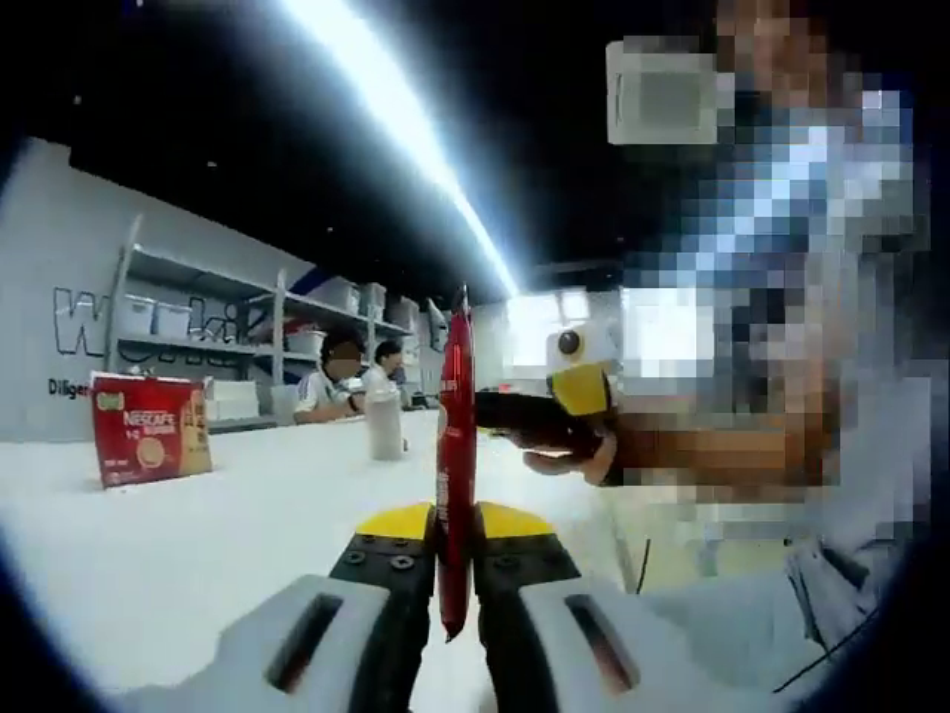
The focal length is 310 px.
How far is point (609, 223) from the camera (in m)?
3.31
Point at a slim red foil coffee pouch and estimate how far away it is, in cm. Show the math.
Position in the image: (456, 394)
Edges: (438, 464), (475, 464)
Span in pixels = 475 - 438 = 37 px
Real span ~ 1.2 cm
Depth = focal length * real span / span in pixels = 310 * 1.2 / 37 = 10.1 cm
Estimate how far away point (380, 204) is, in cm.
283.1
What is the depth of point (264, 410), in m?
2.48
